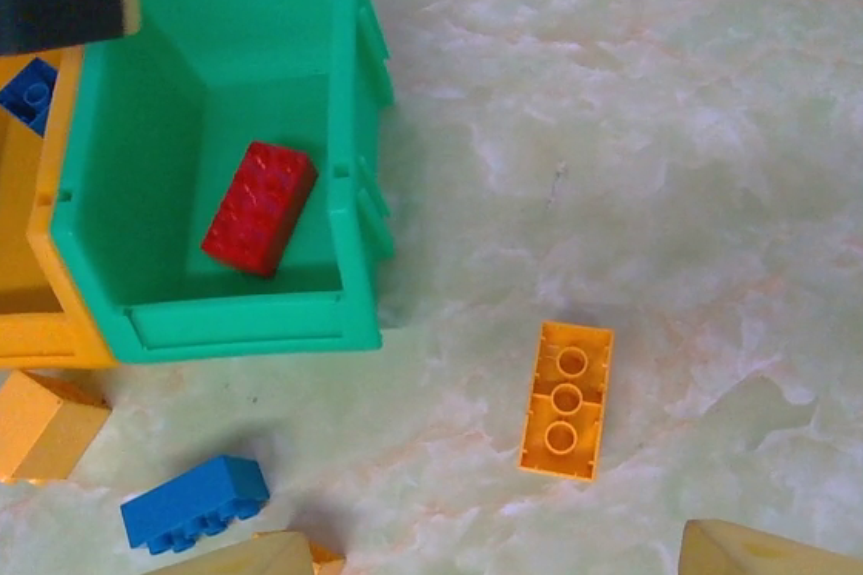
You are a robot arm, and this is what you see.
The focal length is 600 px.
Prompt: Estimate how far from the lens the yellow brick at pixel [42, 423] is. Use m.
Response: about 0.262m

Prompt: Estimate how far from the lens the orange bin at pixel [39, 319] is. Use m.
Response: about 0.260m

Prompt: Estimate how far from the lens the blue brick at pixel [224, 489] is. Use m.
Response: about 0.245m

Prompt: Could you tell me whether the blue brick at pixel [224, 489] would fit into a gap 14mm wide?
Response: nope

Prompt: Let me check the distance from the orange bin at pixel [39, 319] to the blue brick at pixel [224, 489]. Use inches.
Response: about 4.5in

